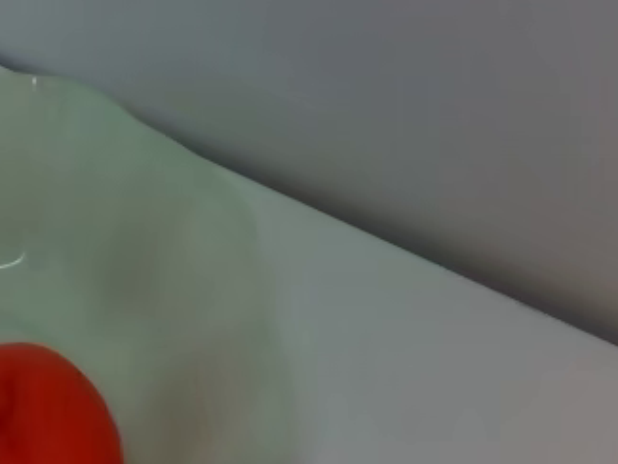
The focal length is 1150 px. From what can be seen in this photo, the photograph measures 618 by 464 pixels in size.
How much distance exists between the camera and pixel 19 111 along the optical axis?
38.7cm

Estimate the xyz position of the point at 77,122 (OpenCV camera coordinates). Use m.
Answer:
(-0.078, -0.037, 0.382)

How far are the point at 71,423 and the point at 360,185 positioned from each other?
144 mm

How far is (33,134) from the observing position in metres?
0.387

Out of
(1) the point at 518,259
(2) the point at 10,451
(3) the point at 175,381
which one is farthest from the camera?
(1) the point at 518,259

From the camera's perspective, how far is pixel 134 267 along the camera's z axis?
1.232 ft

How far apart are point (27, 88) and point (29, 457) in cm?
13.8

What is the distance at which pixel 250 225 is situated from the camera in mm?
350

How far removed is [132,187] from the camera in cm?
37.4

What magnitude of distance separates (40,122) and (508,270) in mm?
169

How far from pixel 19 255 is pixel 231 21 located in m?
0.110

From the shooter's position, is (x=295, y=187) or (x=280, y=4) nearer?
(x=280, y=4)

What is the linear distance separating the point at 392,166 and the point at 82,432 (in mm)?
142

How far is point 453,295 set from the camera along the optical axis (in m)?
0.402

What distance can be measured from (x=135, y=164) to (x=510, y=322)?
0.447 ft

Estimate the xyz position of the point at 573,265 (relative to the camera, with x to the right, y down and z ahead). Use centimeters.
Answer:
(8.6, 1.1, 38.8)

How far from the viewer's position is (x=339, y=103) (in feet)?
1.249

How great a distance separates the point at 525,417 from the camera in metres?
0.377

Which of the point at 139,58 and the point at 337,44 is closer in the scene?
the point at 337,44

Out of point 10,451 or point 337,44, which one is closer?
point 10,451

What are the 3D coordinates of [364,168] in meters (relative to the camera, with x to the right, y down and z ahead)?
(0.019, -0.022, 0.400)

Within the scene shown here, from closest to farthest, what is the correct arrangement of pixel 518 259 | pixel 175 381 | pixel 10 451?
1. pixel 10 451
2. pixel 175 381
3. pixel 518 259

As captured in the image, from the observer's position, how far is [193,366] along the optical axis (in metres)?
0.348
